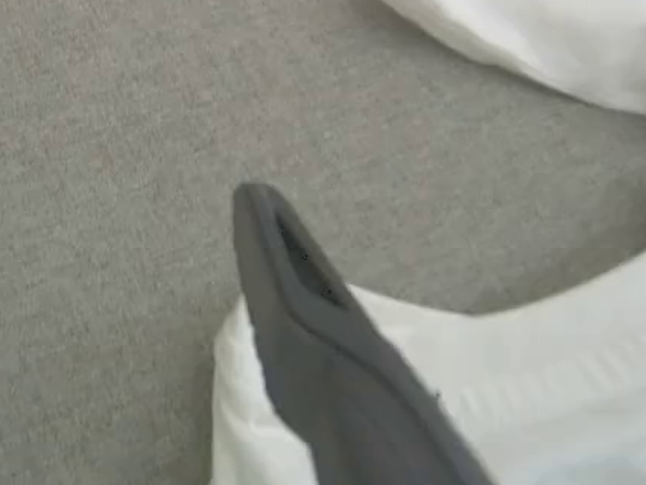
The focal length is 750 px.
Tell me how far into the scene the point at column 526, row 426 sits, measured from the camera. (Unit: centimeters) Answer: approx. 18.6 centimeters
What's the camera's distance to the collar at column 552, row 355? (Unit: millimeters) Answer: approx. 196 millimeters
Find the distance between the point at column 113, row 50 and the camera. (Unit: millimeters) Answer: approx. 204 millimeters
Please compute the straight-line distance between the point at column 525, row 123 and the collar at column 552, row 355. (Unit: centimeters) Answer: approx. 8.3 centimeters
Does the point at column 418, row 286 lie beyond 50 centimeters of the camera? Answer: no
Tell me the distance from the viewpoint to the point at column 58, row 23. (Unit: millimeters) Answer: approx. 201 millimeters
